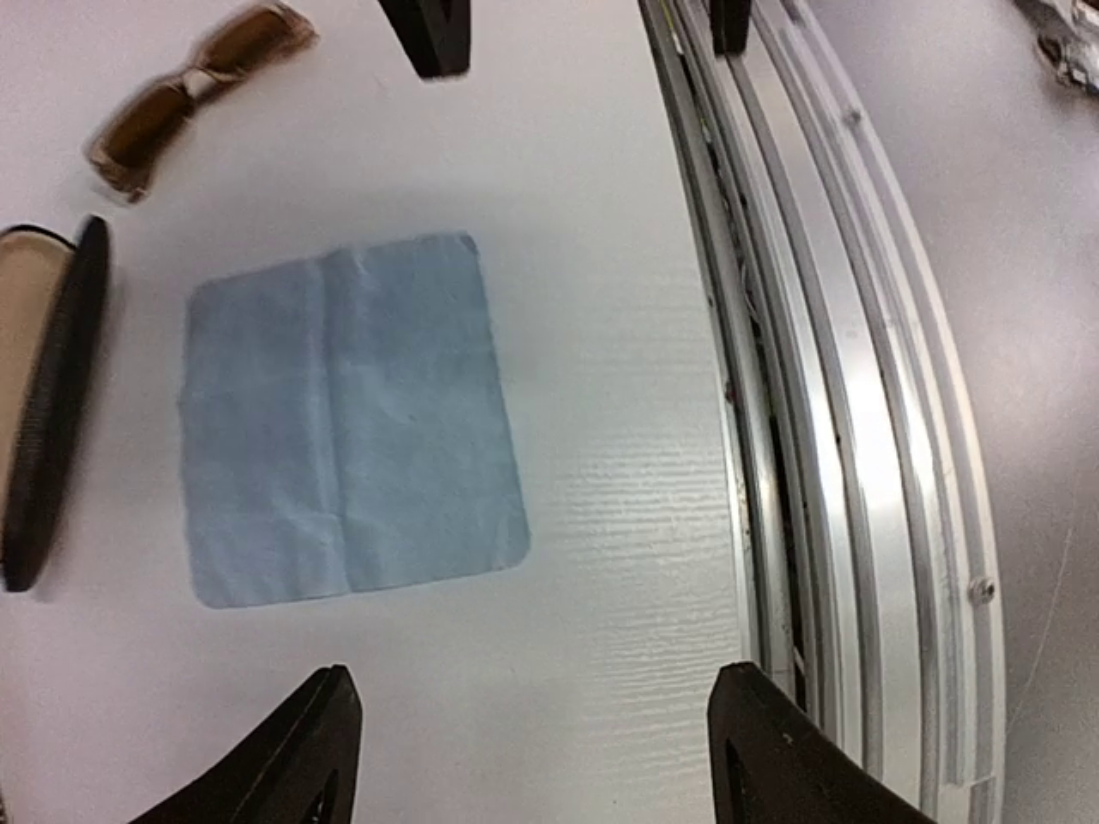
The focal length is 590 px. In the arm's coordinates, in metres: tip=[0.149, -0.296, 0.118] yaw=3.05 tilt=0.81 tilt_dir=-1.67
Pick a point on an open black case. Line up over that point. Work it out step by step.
Open black case: pixel (52, 404)
Going straight down, the gripper lands at: (529, 659)
Error right in the picture: about -0.187 m
Error up in the picture: about 0.076 m
Picture right, in the arm's axes = (cos(yaw), sin(yaw)) = (cos(3.05), sin(3.05)) = (-0.996, 0.091)
Picture up, in the arm's axes = (-sin(yaw), cos(yaw)) = (-0.091, -0.996)
Move = error right * picture right + error up * picture up = -0.187 * (-0.996, 0.091) + 0.076 * (-0.091, -0.996) = (0.179, -0.093) m
Target = tip + move = (0.149, -0.296) + (0.179, -0.093) = (0.328, -0.389) m
Length of the move = sqrt(0.179^2 + (-0.093)^2) = 0.202 m
Lined up to begin with (within 0.02 m)? 0.202 >= 0.02, so no
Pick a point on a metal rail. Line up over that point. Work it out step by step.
Metal rail: pixel (807, 395)
Going straight down, the gripper lands at: (529, 659)
Error right in the picture: about 0.109 m
Error up in the picture: about 0.095 m
Picture right, in the arm's axes = (cos(yaw), sin(yaw)) = (cos(3.05), sin(3.05)) = (-0.996, 0.091)
Picture up, in the arm's axes = (-sin(yaw), cos(yaw)) = (-0.091, -0.996)
Move = error right * picture right + error up * picture up = 0.109 * (-0.996, 0.091) + 0.095 * (-0.091, -0.996) = (-0.117, -0.085) m
Target = tip + move = (0.149, -0.296) + (-0.117, -0.085) = (0.032, -0.381) m
Length of the move = sqrt((-0.117)^2 + (-0.085)^2) = 0.145 m
Lined up to begin with (within 0.02 m)? 0.145 >= 0.02, so no
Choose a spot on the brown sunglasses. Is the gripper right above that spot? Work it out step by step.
Brown sunglasses: pixel (198, 95)
Going straight down, the gripper lands at: (529, 659)
Error right in the picture: about -0.184 m
Error up in the picture: about 0.262 m
Picture right, in the arm's axes = (cos(yaw), sin(yaw)) = (cos(3.05), sin(3.05)) = (-0.996, 0.091)
Picture up, in the arm's axes = (-sin(yaw), cos(yaw)) = (-0.091, -0.996)
Move = error right * picture right + error up * picture up = -0.184 * (-0.996, 0.091) + 0.262 * (-0.091, -0.996) = (0.159, -0.278) m
Target = tip + move = (0.149, -0.296) + (0.159, -0.278) = (0.308, -0.574) m
Length of the move = sqrt(0.159^2 + (-0.278)^2) = 0.320 m
Lined up (within 0.02 m)? 0.320 >= 0.02, so no
